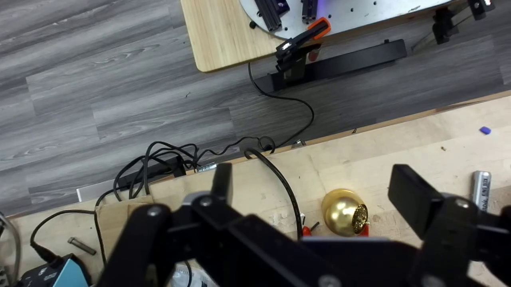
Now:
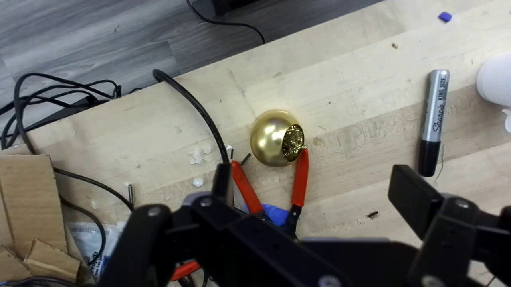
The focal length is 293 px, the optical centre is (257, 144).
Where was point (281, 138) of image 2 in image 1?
[350, 214]
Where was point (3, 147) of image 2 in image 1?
[130, 195]
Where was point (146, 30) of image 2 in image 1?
[212, 97]
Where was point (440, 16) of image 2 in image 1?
[481, 130]
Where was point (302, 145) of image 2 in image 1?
[365, 221]
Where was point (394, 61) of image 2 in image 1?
[443, 160]
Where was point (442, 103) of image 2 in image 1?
[485, 198]
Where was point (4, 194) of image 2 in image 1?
hidden
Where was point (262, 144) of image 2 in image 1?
[334, 217]
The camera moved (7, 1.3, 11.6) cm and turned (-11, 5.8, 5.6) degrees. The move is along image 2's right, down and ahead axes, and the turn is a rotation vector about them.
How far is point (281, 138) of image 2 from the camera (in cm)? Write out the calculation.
Match in image 1: (350, 214)
Lens distortion: small
With the camera's turn undone = (350, 214) rotated by (11, -5.8, -5.6) degrees = (320, 148)
Shift in x = 320 - 281 = 39 px
Pixels from centre = 320 - 257 = 63 px
Depth = (focal length * move right - pixels from centre * move ahead) / shift = (293 * 7 - 63 * 11.6) / 39 = (2051 - 730.8) / 39 = 1320.2 / 39 = 33.9 cm
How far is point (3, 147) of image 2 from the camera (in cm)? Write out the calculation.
Match in image 1: (130, 195)
Lens distortion: small
With the camera's turn undone = (130, 195) rotated by (11, -5.8, -5.6) degrees = (99, 153)
Shift in x = 99 - 3 = 96 px
Pixels from centre = 99 - 257 = -158 px
Depth = (focal length * move right - pixels from centre * move ahead) / shift = (293 * 7 - (-158) * 11.6) / 96 = (2051 - (-1832.8)) / 96 = 3883.8 / 96 = 40.5 cm
